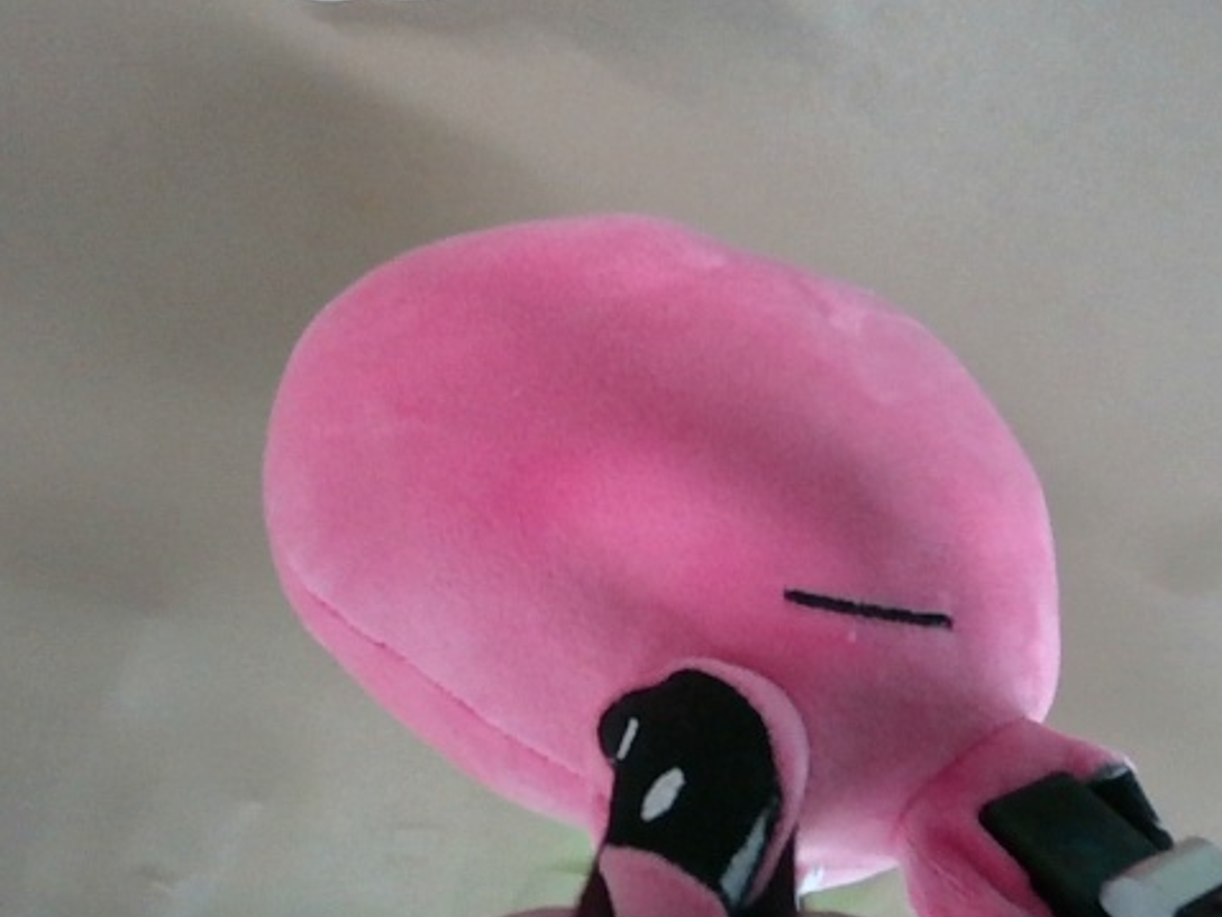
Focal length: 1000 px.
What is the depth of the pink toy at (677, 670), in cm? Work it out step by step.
Physical size ≈ 11.8 cm
Endpoints: (433, 744), (1051, 558)
Apparent size = √((1051 - 433)² + (744 - 558)²) = 645 px
Depth = focal length · physical size / apparent size = 1000 · 11.8 / 645 = 18.3 cm
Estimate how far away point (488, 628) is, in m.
0.17
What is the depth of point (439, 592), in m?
0.17
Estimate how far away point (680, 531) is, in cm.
17.0
